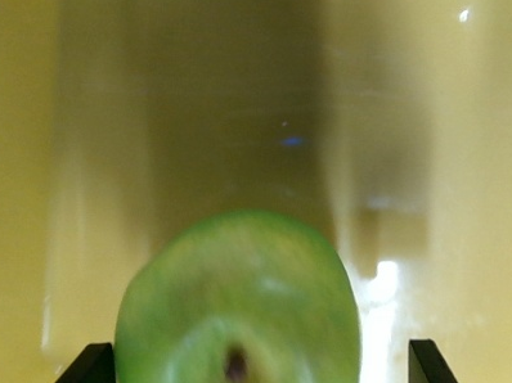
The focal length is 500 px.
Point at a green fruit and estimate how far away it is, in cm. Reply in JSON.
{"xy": [238, 333], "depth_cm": 13.0}
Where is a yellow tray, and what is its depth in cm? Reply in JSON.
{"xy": [430, 58], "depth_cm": 19.2}
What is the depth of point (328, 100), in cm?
19.4
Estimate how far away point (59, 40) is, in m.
0.192
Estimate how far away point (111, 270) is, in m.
0.199
